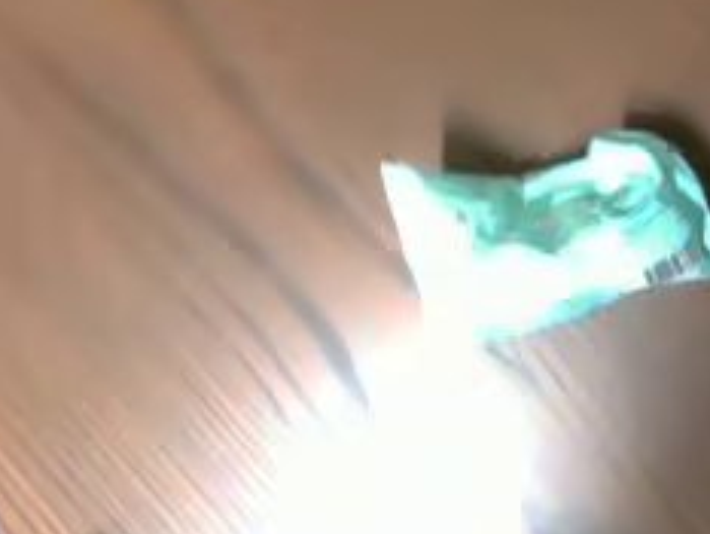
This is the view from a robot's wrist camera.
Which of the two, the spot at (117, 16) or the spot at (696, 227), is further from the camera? I think the spot at (117, 16).
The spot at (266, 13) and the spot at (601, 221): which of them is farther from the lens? The spot at (266, 13).
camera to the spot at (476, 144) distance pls Roughly 40.2 cm.
